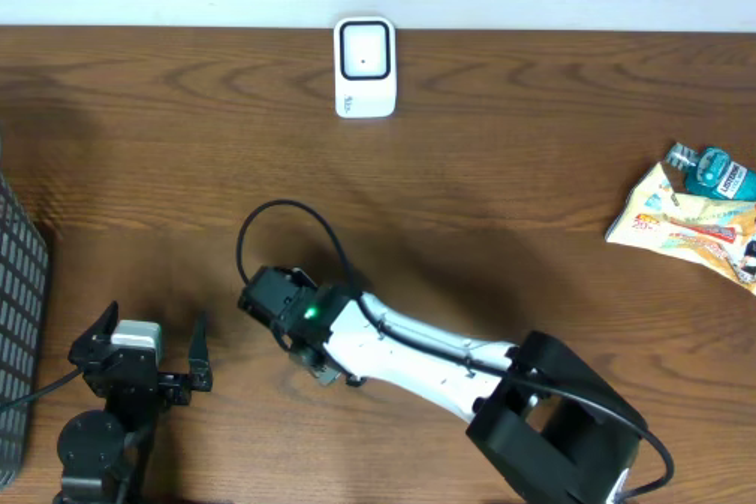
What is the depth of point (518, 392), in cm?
49.5
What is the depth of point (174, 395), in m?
0.716
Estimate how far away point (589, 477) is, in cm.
47.4
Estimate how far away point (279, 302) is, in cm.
69.4
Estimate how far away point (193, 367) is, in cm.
71.2
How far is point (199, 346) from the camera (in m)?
0.716
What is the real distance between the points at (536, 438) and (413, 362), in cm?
11.3
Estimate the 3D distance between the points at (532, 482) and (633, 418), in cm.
9.1
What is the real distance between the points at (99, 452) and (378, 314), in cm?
26.6
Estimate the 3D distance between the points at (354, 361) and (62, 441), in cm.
26.1
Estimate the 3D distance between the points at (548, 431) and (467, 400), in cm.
7.2
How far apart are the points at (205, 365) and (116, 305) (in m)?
0.135
